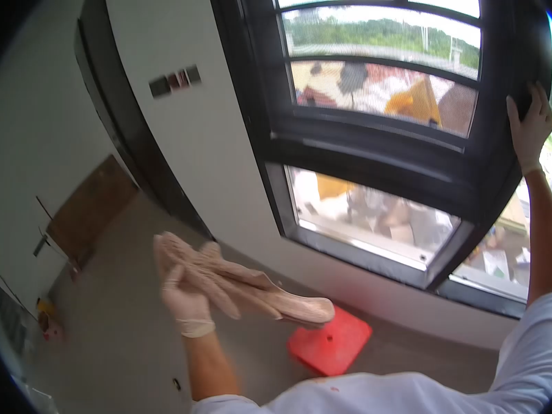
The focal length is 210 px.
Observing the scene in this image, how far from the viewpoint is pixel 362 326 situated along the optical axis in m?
0.701

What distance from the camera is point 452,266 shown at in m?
0.504

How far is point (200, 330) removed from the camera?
283 millimetres

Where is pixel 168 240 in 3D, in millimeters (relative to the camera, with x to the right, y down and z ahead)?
(-168, 51, 298)

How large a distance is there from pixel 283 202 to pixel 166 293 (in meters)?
0.602

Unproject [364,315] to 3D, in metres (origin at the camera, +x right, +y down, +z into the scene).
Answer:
(0.504, 0.631, 1.031)

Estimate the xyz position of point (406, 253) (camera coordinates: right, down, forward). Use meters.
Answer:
(0.535, 0.195, 0.739)

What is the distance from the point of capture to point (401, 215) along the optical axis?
1.038 metres

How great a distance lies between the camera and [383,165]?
47.8 centimetres

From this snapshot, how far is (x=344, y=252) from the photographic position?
2.634 ft

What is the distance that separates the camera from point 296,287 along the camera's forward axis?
1.252 metres

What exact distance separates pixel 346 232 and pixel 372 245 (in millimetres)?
131

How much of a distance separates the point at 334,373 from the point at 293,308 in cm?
38.0

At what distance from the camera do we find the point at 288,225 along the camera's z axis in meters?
0.916

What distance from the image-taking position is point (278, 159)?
0.627 m
